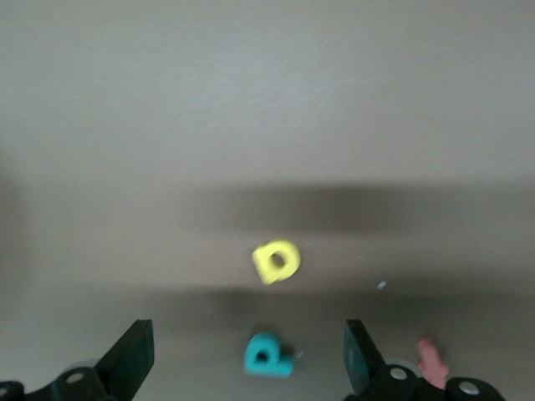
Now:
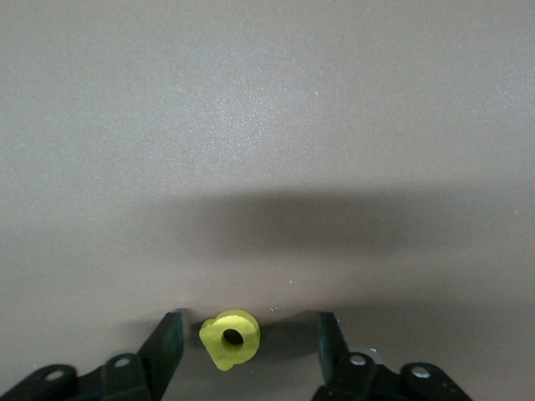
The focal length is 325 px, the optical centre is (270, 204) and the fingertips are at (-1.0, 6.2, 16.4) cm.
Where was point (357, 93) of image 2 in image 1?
[402, 83]
